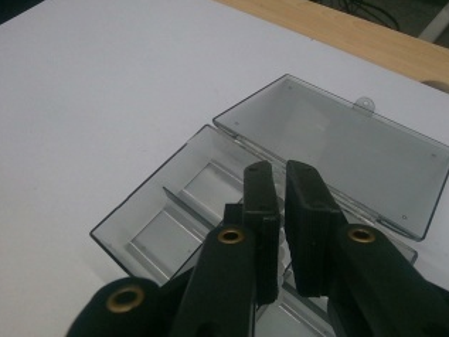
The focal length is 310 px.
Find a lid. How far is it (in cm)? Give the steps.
Location: (383, 164)
Opposite edges: (236, 105), (437, 196)
Span in the image = √((437 - 236)² + (196 - 105)²) = 221 px
Actual span ≈ 20.4 cm
Depth = focal length × actual span / span in the image = 310 × 20.4 / 221 = 28.6 cm
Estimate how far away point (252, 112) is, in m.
0.320
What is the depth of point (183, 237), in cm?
25.2
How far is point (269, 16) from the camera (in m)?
0.429
